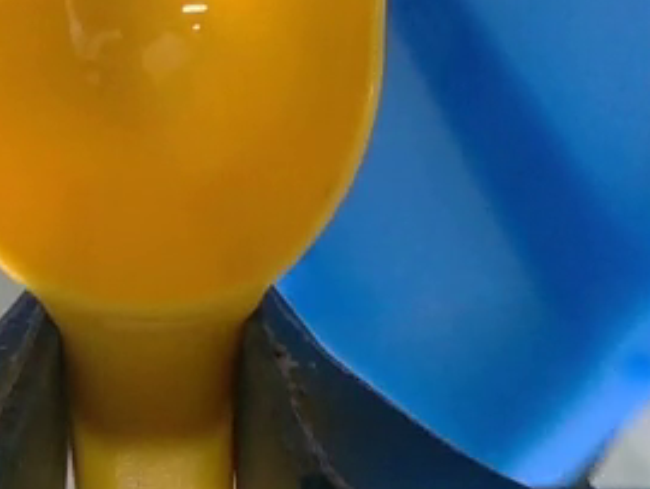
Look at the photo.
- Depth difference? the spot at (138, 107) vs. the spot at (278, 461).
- 1.1 inches.
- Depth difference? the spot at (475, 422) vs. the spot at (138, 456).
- 1.3 inches.
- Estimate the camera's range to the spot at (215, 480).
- 4.8 inches.
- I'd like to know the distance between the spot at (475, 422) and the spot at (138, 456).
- 2.2 inches.
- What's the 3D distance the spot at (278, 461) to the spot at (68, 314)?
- 1.5 inches.
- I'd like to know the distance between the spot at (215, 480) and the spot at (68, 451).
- 0.8 inches.
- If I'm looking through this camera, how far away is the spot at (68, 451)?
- 4.4 inches.
